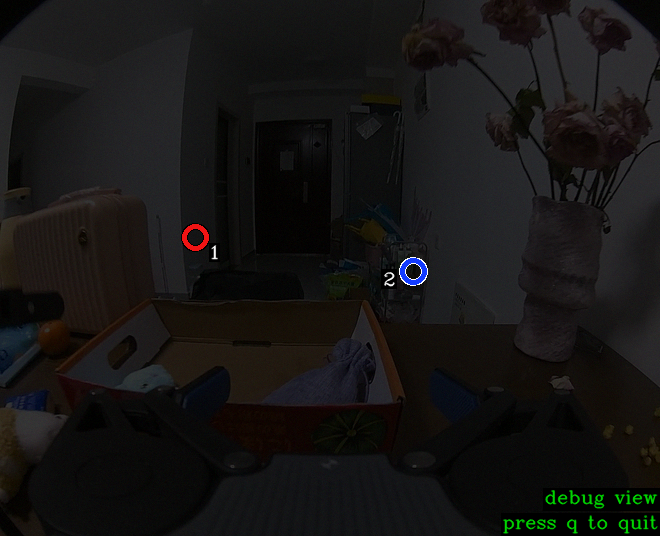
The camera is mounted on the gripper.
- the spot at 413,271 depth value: 1.90 meters
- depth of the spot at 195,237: 2.80 meters
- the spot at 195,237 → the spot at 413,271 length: 2.12 meters
